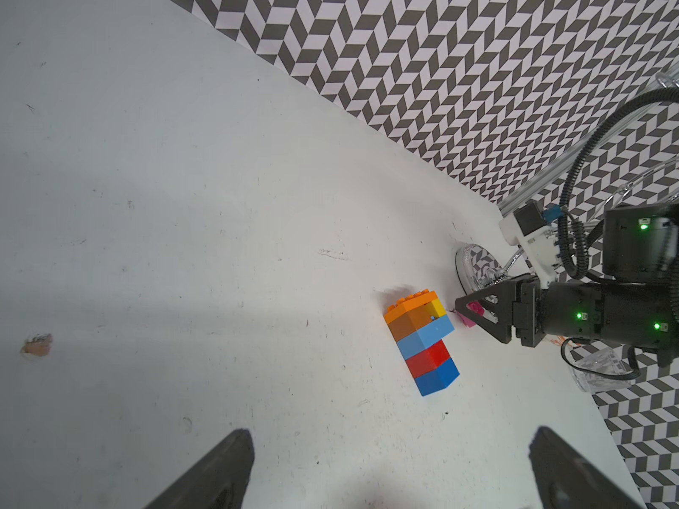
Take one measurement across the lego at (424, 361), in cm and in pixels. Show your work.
Actual size ~ 4.3 cm
Edge pixels: (409, 370), (446, 349)
Size in the image = sqrt((446 - 409)**2 + (370 - 349)**2) = 43 px
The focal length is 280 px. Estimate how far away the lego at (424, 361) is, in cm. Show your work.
Depth = focal length * actual size / size in the image = 280 * 4.3 / 43 = 28.0 cm
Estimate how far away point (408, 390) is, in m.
0.28
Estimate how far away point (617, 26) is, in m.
0.51
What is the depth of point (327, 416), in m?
0.22
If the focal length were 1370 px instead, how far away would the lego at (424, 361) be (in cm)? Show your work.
Depth = focal length * actual size / size in the image = 1370 * 4.3 / 43 = 137.0 cm
